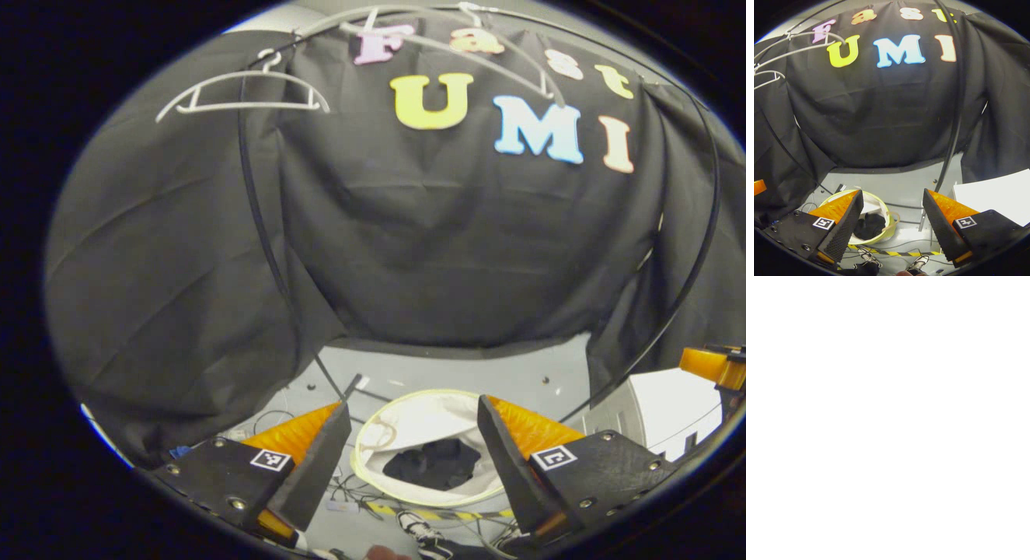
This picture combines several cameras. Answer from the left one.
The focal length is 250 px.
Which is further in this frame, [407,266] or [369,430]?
[407,266]

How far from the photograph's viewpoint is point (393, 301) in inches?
46.31

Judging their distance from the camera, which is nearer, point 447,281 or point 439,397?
point 439,397

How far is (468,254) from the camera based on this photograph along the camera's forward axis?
0.95m

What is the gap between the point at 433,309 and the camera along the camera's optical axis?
1162mm

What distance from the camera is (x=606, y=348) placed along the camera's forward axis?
0.95 metres

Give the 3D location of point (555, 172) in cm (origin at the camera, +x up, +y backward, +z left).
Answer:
(48.3, -66.6, -67.0)

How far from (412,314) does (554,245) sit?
0.77 metres

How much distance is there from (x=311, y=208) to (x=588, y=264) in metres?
1.34

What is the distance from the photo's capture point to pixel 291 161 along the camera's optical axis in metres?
0.94

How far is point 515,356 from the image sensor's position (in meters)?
1.20

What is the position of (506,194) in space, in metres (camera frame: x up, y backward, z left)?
(0.369, -0.779, -0.486)

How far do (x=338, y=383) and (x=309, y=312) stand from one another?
0.45 metres

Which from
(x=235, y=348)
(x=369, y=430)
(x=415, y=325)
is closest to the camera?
(x=369, y=430)

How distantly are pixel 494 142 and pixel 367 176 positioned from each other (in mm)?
502

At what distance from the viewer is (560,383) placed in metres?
0.96

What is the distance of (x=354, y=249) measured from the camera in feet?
3.49

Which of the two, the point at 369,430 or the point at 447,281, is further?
the point at 447,281

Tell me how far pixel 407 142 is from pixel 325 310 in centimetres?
100.8

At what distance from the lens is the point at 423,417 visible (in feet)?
2.03

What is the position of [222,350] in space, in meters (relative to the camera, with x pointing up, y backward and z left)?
(-0.343, -0.919, 0.685)

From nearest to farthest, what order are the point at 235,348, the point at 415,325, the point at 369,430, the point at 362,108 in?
1. the point at 369,430
2. the point at 362,108
3. the point at 235,348
4. the point at 415,325

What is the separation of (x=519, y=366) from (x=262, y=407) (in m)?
1.46
